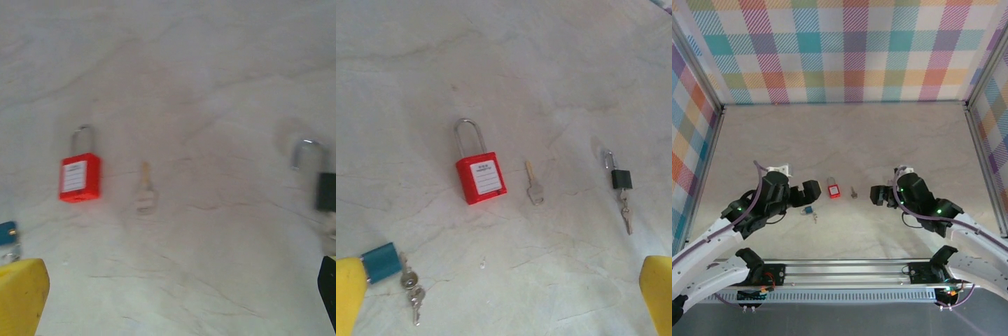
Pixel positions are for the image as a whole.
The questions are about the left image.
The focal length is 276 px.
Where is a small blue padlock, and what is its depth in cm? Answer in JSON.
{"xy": [3, 233], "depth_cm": 30.5}
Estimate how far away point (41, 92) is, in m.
0.379
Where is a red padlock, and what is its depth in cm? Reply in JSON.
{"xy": [80, 177], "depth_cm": 27.7}
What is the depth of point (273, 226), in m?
0.216
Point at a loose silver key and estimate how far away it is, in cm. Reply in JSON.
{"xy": [145, 192], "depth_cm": 26.7}
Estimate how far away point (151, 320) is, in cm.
22.7
